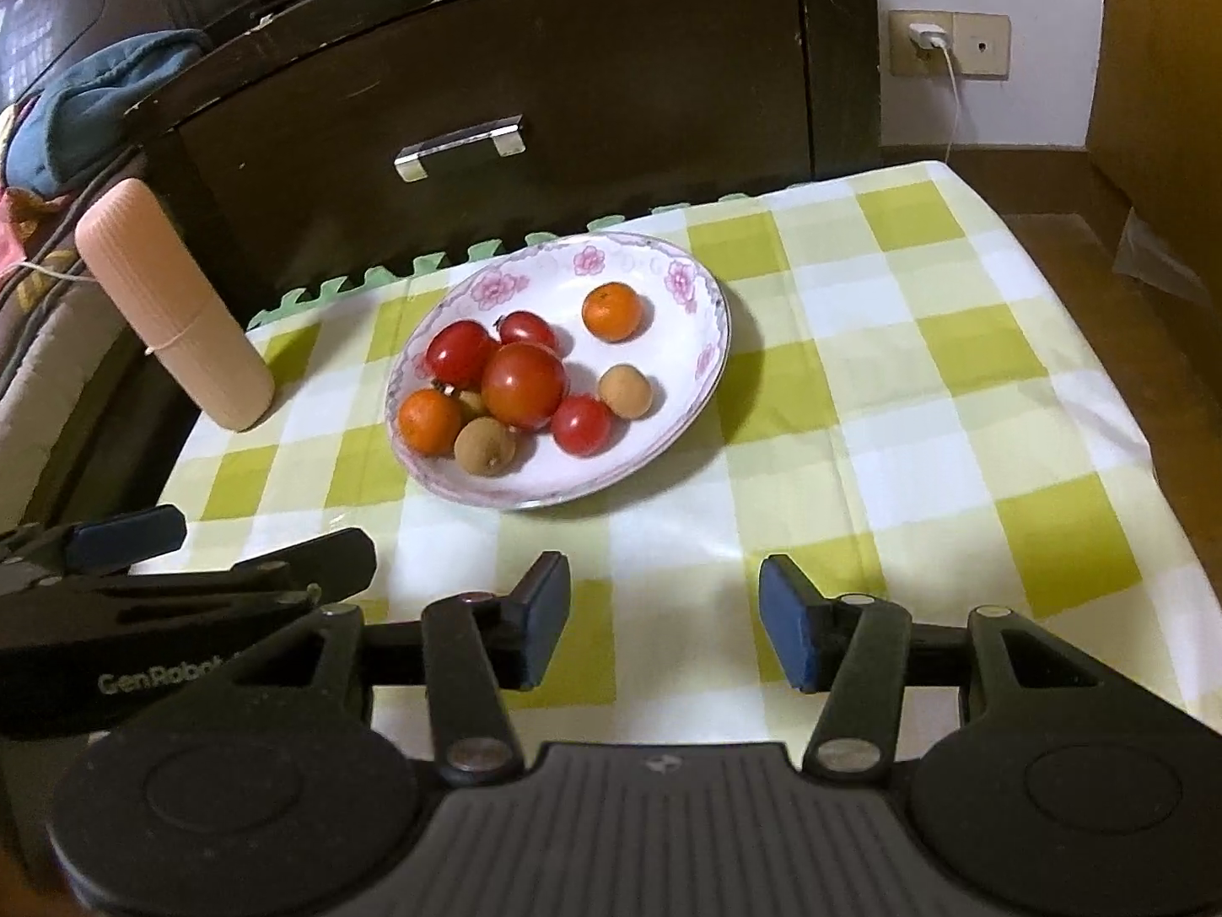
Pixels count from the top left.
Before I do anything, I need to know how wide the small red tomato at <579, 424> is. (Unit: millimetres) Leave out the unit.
28

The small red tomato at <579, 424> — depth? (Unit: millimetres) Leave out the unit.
287

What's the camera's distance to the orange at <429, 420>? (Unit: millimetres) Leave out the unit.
284

